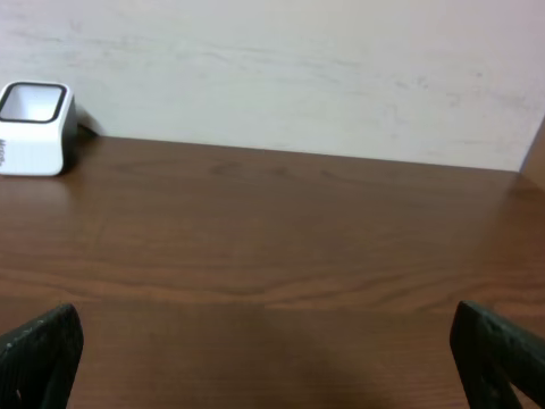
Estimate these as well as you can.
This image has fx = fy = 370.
What's the depth of the white barcode scanner in this frame? 42.5 cm
Check: the white barcode scanner lies to the left of the end effector? Return a boolean. True
